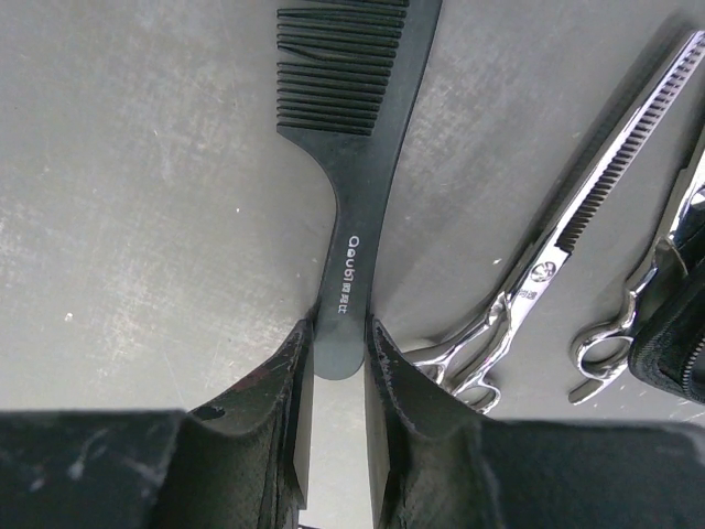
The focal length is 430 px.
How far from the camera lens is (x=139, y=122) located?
108mm

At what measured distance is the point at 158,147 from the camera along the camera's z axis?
112mm

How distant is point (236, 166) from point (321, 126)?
0.085 ft

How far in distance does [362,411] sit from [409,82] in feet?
0.43

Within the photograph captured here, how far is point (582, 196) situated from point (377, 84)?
66 millimetres

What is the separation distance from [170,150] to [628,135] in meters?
0.12

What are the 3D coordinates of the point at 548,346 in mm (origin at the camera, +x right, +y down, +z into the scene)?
(75, 30, 165)

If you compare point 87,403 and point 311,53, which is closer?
point 311,53

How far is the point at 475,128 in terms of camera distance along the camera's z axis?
0.11 m

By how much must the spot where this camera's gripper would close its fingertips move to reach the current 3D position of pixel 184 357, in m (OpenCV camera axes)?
(-0.058, 0.013, 0.009)

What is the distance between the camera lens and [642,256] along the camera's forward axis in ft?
0.47

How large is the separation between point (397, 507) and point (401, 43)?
9.4 cm

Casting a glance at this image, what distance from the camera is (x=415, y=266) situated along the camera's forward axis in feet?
0.46

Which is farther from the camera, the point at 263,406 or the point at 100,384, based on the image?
the point at 100,384

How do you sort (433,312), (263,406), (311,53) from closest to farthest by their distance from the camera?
(263,406) < (311,53) < (433,312)

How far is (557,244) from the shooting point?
131 mm

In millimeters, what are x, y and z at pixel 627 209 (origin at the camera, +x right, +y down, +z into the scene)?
(84, -18, 131)

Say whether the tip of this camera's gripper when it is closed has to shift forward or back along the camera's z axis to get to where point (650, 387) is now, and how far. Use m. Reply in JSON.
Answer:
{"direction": "forward", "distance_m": 0.036}

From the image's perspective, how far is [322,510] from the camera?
234 millimetres

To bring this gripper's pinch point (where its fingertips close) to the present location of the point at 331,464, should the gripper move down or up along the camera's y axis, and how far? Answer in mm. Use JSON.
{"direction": "down", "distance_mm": 74}

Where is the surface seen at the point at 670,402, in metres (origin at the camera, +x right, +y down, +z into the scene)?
(0.144, 0.061, 0.193)

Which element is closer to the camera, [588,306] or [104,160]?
[104,160]

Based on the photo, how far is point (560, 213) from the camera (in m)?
0.12

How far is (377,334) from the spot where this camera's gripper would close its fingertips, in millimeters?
25

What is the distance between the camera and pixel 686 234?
13.0 cm

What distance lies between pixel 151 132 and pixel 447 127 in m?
0.08

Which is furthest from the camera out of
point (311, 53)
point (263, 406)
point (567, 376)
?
point (567, 376)
